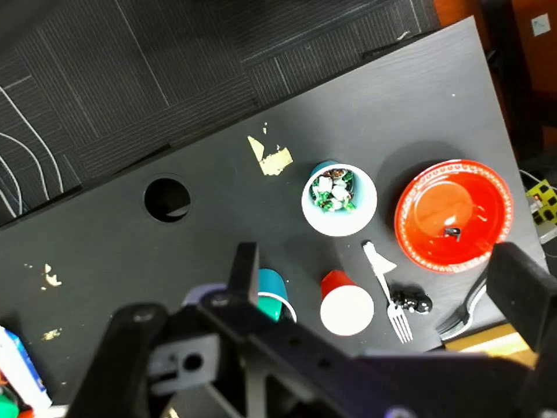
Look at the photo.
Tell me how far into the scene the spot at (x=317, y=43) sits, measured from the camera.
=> ~1294 mm
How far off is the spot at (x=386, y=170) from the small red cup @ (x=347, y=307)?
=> ~223 mm
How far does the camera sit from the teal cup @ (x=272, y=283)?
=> ~649 mm
